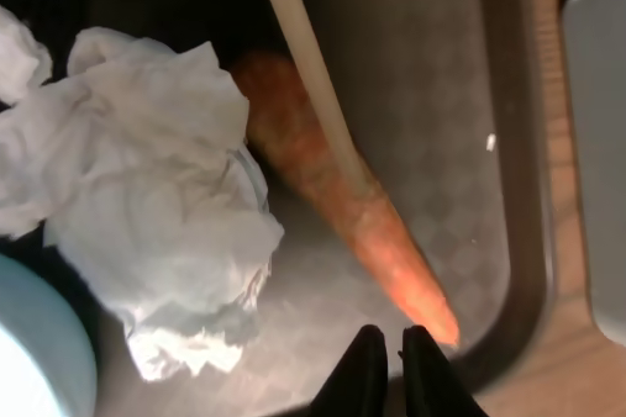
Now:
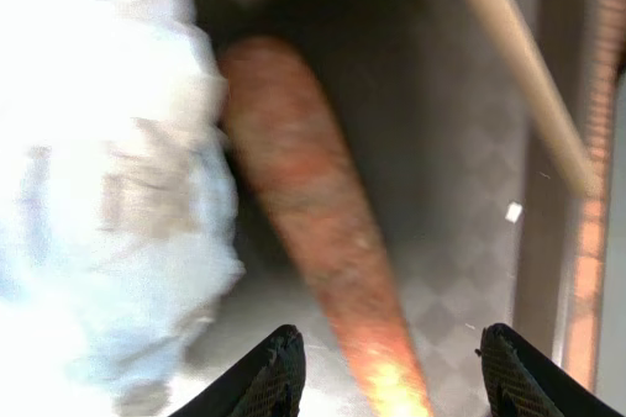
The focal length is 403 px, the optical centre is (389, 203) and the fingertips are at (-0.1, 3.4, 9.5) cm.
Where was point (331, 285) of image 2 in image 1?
[354, 229]
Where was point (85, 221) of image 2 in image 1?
[168, 219]
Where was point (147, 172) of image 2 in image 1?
[201, 173]
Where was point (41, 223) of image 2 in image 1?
[138, 228]
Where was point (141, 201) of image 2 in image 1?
[202, 196]
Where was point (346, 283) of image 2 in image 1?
[364, 224]
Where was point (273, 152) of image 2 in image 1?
[285, 139]
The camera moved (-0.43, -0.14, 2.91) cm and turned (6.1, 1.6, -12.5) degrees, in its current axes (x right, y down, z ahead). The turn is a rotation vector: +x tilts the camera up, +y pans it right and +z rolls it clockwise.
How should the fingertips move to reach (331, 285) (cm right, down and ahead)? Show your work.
Same point in image 1: (354, 229)
Lens distortion: small
Without the rotation = (354, 229) rotated by (-6.1, -1.6, 12.5) degrees = (333, 263)
Disparity in y = 263 - 285 = -22 px
Pixels from centre = 263 - 203 = 60 px
Depth = (focal length * move down - pixels from centre * move ahead) / disparity = (403 * (-0.14) - 60 * 2.91) / (-22) = (-56.42 - 174.6) / (-22) = -231.02 / (-22) = 10.5 cm
Right of the camera = (x - centre x) * depth / focal length = (331 - 389) * 10.5 / 403 = -1.5 cm
Down from the camera = (y - centre y) * depth / focal length = (285 - 203) * 10.5 / 403 = 2.1 cm
From the fingertips = (right, down, depth) - fingertips = (-1.5, 2.1, 10.5) - (-0.1, 3.4, 9.5) = (-1.4, -1.3, 1.0) cm
Is that point where the fingertips would close? maybe
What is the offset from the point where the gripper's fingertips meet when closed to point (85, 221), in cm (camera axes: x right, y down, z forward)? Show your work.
Same point in image 1: (168, 219)
Lens distortion: small
Without the rotation = (168, 219) rotated by (-6.1, -1.6, 12.5) degrees = (149, 212)
Disparity in x = 149 - 85 = 64 px
Pixels from centre = 149 - 389 = -240 px
Depth = (focal length * move right - pixels from centre * move ahead) / disparity = (403 * (-0.43) - (-240) * 2.91) / 64 = (-173.29 - (-698.4)) / 64 = 525.11 / 64 = 8.2 cm
Right of the camera = (x - centre x) * depth / focal length = (85 - 389) * 8.2 / 403 = -6.2 cm
Down from the camera = (y - centre y) * depth / focal length = (221 - 203) * 8.2 / 403 = 0.4 cm
From the fingertips = (right, down, depth) - fingertips = (-6.2, 0.4, 8.2) - (-0.1, 3.4, 9.5) = (-6.1, -3.0, -1.3) cm
Is that point where the fingertips would close? no
